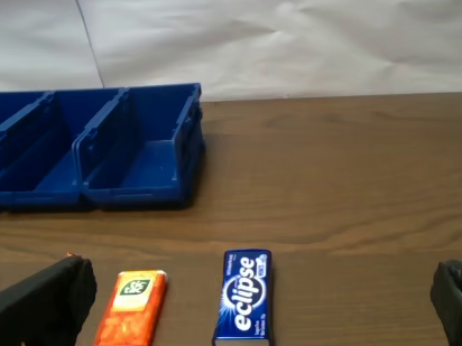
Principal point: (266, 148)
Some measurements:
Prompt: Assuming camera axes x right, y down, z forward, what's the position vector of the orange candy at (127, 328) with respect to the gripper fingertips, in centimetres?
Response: (-9.5, 9.4, 15.1)

